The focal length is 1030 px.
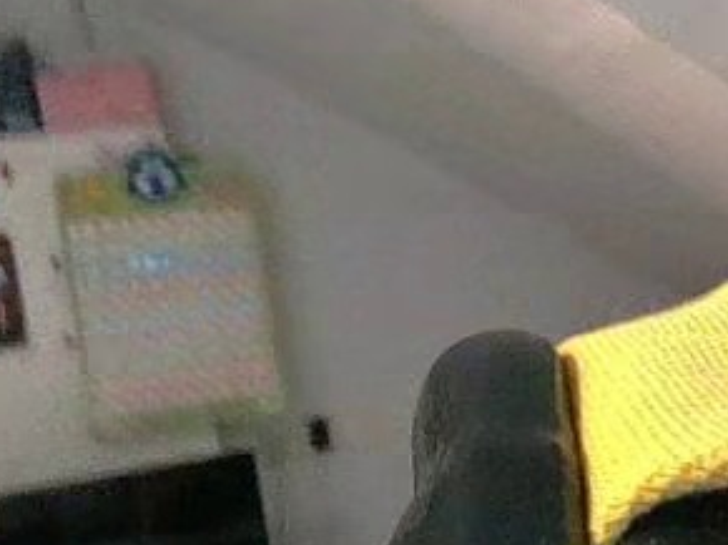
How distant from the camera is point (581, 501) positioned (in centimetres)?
6.6

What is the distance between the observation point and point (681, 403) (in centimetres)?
7.1

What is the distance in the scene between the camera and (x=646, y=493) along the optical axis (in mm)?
63

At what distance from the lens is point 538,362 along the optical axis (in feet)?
0.269

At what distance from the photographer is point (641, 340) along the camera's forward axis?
0.270ft

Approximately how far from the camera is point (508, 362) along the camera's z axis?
3.20 inches
